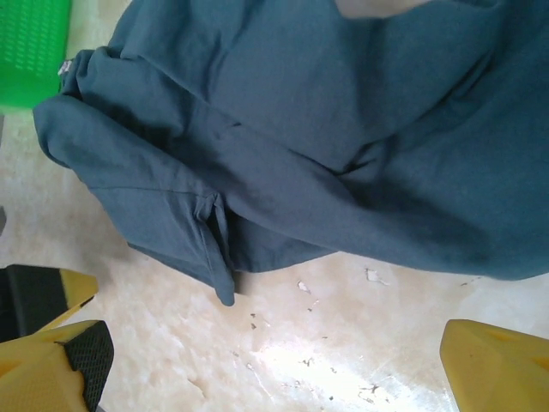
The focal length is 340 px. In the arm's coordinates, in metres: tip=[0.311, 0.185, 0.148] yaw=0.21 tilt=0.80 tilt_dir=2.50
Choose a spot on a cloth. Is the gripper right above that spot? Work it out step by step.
Cloth: at (254, 135)
Going straight down, the gripper lands at: (400, 289)
Gap right in the picture ≈ -0.094 m
Gap up in the picture ≈ 0.109 m
Picture right, in the arm's axes = (cos(yaw), sin(yaw)) = (cos(0.21), sin(0.21)) = (0.978, 0.208)
Picture up, in the arm's axes = (-sin(yaw), cos(yaw)) = (-0.208, 0.978)
Move = gap right · picture right + gap up · picture up = -0.094 · (0.978, 0.208) + 0.109 · (-0.208, 0.978) = (-0.115, 0.087) m
New position = tip + move = (0.311, 0.185) + (-0.115, 0.087) = (0.196, 0.272) m
Length of the move = √((-0.115)² + 0.087²) = 0.144 m
Lined up (within 0.02 m)? 0.144 ≥ 0.02, so no
